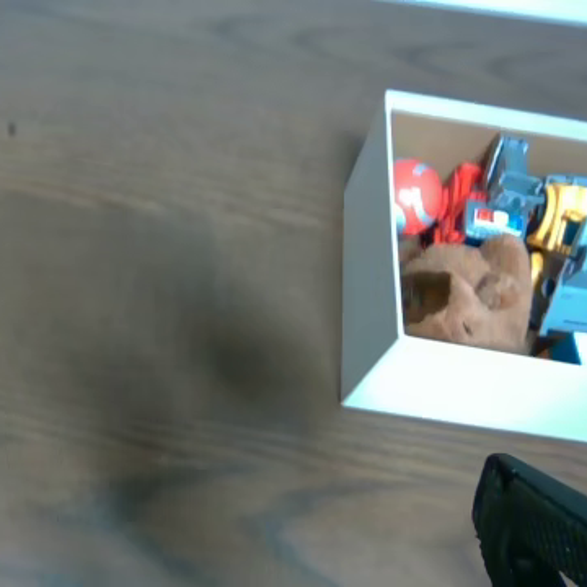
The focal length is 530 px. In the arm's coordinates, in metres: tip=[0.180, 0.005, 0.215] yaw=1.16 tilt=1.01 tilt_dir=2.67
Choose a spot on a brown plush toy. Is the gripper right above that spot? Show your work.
Brown plush toy: at (465, 282)
Where the gripper would land: (178, 572)
Error right in the image ≈ 0.144 m
Error up in the image ≈ 0.132 m
Image right, in the arm's axes = (cos(yaw), sin(yaw)) = (cos(1.16), sin(1.16)) = (0.399, 0.917)
Image up, in the arm's axes = (-sin(yaw), cos(yaw)) = (-0.917, 0.399)
Move = error right × image right + error up × image up = 0.144 × (0.399, 0.917) + 0.132 × (-0.917, 0.399) = (-0.064, 0.185) m
New position = tip + move = (0.180, 0.005) + (-0.064, 0.185) = (0.116, 0.190) m
Length of the move = √((-0.064)² + 0.185²) = 0.196 m
Lined up (within 0.02 m)? 0.196 ≥ 0.02, so no
